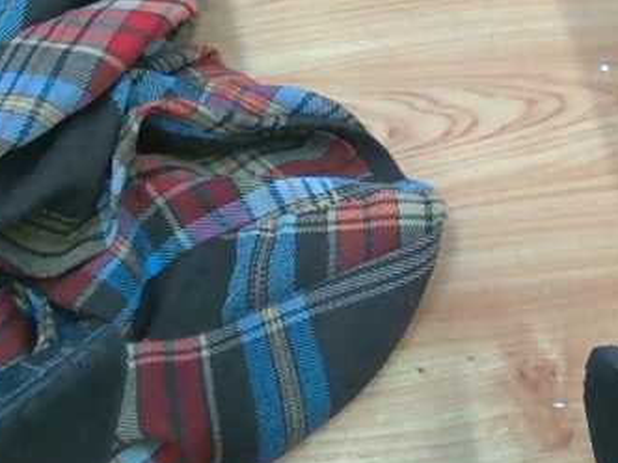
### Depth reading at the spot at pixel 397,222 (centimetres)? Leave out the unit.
21.5

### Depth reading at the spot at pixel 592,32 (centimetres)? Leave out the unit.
27.3

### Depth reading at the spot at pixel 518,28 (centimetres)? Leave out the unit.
27.9

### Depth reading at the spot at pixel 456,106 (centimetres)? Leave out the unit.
26.6

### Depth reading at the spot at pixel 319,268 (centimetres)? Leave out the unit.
21.5

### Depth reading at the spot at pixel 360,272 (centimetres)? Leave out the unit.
21.2

